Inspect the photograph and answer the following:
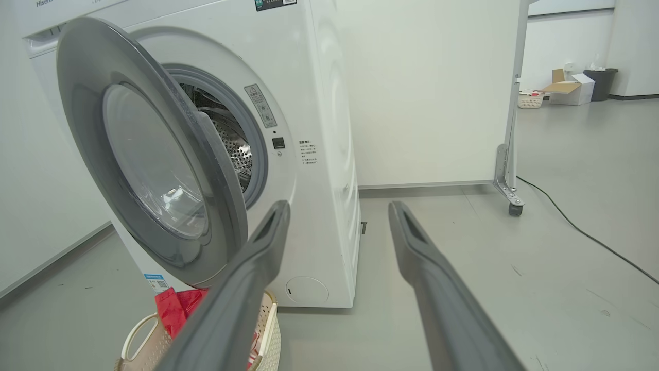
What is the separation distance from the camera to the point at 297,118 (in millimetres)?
463

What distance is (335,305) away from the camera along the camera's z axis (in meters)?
0.689

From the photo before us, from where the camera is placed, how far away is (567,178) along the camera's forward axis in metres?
1.166

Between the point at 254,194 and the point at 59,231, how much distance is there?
1.416 meters

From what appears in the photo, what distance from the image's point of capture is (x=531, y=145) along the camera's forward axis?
1640mm

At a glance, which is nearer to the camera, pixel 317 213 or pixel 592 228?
pixel 317 213

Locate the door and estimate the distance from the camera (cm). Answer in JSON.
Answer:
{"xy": [92, 103], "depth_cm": 43.4}

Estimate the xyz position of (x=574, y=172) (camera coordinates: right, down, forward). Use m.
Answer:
(1.235, -0.166, 1.207)

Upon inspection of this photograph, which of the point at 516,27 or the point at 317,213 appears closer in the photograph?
the point at 317,213

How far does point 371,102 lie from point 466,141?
0.435 m

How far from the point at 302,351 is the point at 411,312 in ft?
0.990

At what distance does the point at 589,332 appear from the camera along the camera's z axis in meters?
0.531

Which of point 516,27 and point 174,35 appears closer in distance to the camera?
point 174,35

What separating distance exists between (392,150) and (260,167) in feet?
2.457

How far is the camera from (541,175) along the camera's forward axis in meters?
1.233

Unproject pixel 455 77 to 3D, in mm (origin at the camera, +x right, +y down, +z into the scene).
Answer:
(488, -491, 943)

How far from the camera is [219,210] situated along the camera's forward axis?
34.9cm

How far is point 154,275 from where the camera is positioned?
0.758 metres

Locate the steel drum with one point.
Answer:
(231,145)
